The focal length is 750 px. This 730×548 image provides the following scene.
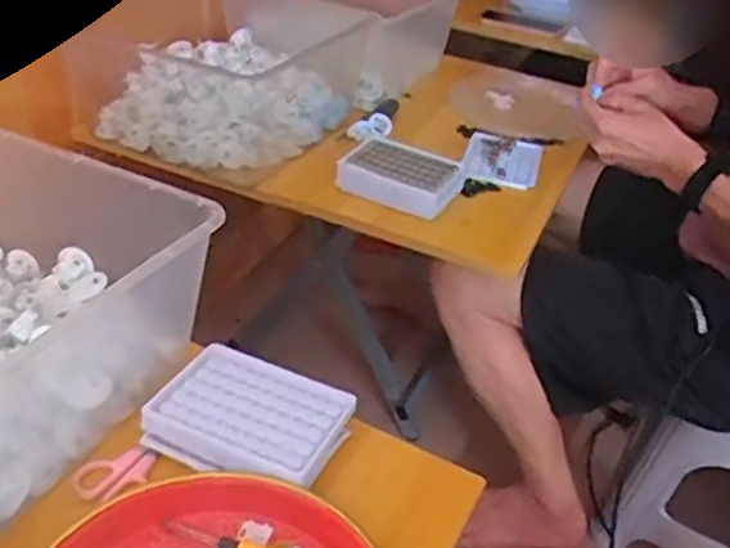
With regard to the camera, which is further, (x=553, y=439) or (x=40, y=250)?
(x=553, y=439)

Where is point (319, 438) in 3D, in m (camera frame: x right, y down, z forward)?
(-0.033, 0.120, 0.547)

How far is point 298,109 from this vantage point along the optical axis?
939 mm

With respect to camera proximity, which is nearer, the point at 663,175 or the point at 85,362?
the point at 85,362

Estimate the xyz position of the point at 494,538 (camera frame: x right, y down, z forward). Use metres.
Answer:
(0.188, 0.385, 1.092)

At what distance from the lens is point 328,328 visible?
1323 millimetres

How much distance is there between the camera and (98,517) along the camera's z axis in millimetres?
482

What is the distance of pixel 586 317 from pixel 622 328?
43mm

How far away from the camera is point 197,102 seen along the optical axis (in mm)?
924

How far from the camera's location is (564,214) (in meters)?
1.05

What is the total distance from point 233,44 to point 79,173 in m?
0.43

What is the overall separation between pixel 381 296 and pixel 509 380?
47.1 cm

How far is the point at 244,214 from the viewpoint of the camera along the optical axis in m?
1.34

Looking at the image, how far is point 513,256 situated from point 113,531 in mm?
549

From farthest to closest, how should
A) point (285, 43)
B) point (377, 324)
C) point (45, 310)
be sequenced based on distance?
point (377, 324) → point (285, 43) → point (45, 310)

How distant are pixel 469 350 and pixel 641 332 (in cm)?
21.2

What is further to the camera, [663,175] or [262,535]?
[663,175]

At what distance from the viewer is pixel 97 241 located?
63.4 centimetres

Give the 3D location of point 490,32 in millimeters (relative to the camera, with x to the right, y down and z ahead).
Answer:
(232, -445, 1385)

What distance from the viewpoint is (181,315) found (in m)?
0.60

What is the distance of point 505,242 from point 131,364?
46.9 cm

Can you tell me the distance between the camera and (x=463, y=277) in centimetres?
92.0

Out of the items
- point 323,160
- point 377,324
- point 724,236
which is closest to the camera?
point 724,236
